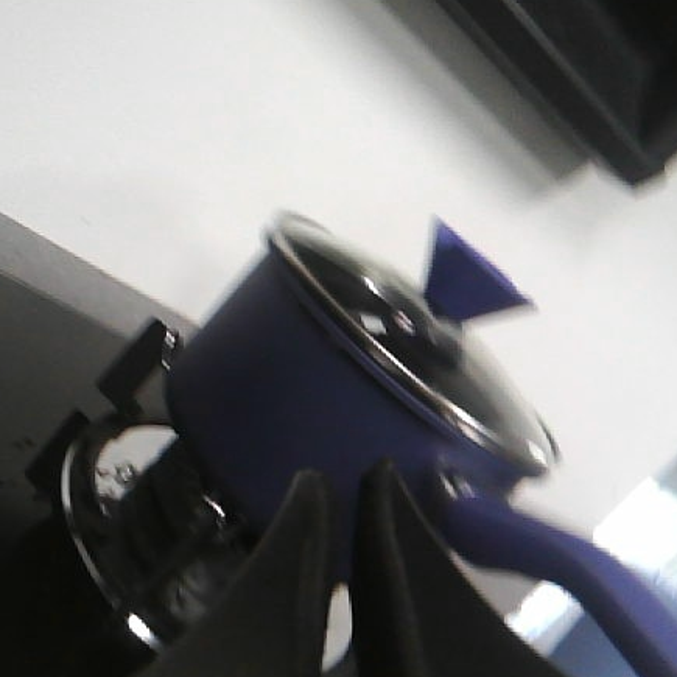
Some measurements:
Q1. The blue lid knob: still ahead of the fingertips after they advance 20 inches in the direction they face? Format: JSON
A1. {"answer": false}

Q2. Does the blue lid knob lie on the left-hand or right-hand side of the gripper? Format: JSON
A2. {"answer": "right"}

